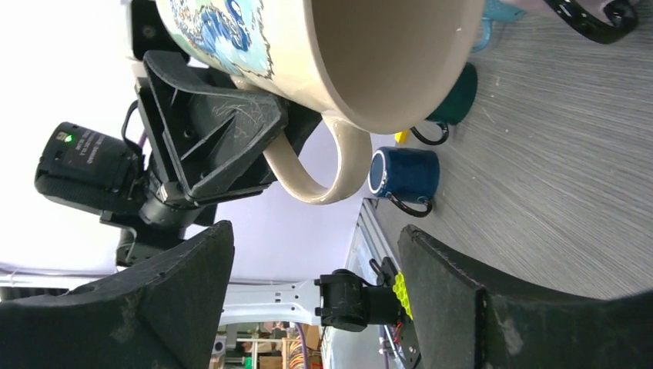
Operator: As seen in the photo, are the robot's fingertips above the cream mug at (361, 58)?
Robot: No.
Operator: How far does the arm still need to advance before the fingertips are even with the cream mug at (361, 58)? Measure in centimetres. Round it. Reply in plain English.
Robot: The forward distance from the fingertips along the tool axis to the cream mug at (361, 58) is 5 cm.
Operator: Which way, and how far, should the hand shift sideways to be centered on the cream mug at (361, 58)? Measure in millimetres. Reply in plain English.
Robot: In the left-right direction, the cream mug at (361, 58) is displaced from the claw by 20 mm right.
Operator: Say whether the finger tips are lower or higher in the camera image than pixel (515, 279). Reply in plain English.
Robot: In the camera image, the finger tips appear higher than pixel (515, 279).
